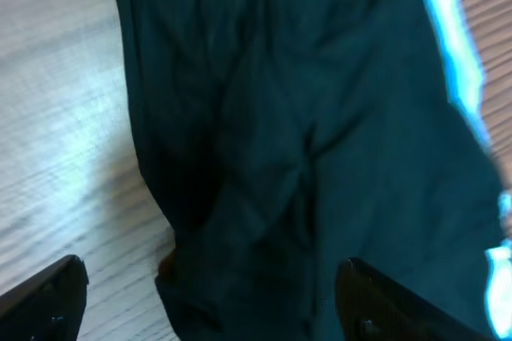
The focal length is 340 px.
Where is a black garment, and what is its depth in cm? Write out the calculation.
Position in the image: (315, 163)
Edge pixels: (138, 153), (475, 141)
Apparent size = √((475 - 138)² + (153 - 141)²) = 337 px
True size ≈ 21.7 cm
Distance from the camera = focal length × true size / apparent size = 340 × 21.7 / 337 = 21.9 cm
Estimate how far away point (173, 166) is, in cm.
20.1
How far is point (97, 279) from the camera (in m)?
0.21
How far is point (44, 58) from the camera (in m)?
0.19
